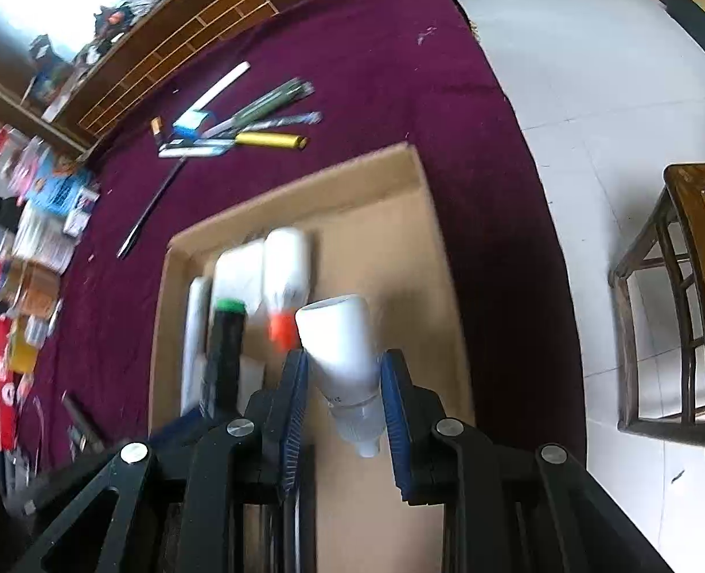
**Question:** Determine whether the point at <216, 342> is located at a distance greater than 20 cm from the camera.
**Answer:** No

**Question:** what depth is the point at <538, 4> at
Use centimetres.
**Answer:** 112 cm, roughly.

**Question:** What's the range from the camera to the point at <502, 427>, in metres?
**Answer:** It's 0.15 m away.

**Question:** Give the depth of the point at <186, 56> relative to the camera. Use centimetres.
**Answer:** Maybe 88 cm.

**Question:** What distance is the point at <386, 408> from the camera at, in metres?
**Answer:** The point at <386, 408> sits about 0.10 m away.

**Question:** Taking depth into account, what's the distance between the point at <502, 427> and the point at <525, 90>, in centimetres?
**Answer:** About 130 cm, straight-line.

